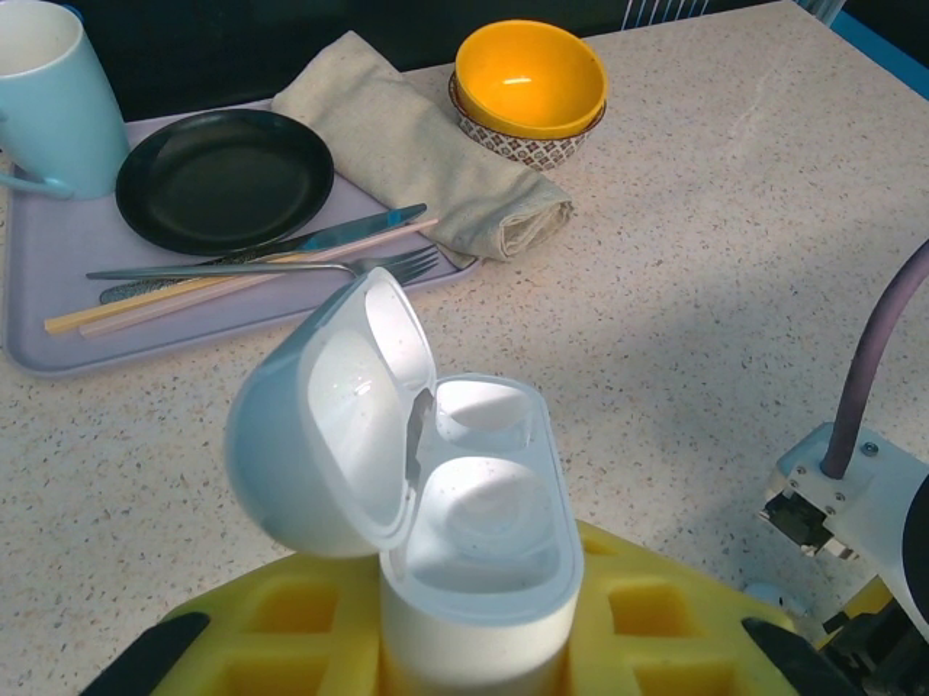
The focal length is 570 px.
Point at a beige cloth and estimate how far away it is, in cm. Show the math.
Location: (395, 145)
Opposite edges: (385, 205), (449, 121)
Apparent span = √((449 − 385)² + (205 − 121)²) = 106 px
Physical span ≈ 8.0 cm
Depth = focal length × physical span ÷ apparent span = 570 × 8.0 ÷ 106 = 43.0 cm
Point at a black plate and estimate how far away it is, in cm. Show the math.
Location: (224, 181)
Opposite edges: (119, 207), (330, 154)
Apparent span = √((330 − 119)² + (207 − 154)²) = 218 px
Physical span ≈ 14.9 cm
Depth = focal length × physical span ÷ apparent span = 570 × 14.9 ÷ 218 = 39.0 cm
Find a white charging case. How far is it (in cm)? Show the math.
Location: (359, 456)
Opposite edges: (293, 333), (560, 654)
Apparent span = √((560 − 293)² + (654 − 333)²) = 418 px
Physical span ≈ 4.7 cm
Depth = focal length × physical span ÷ apparent span = 570 × 4.7 ÷ 418 = 6.4 cm
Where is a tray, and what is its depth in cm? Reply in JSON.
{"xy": [60, 239], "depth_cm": 38.2}
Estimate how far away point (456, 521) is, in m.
0.07
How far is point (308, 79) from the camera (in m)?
0.45
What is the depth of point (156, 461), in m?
0.31
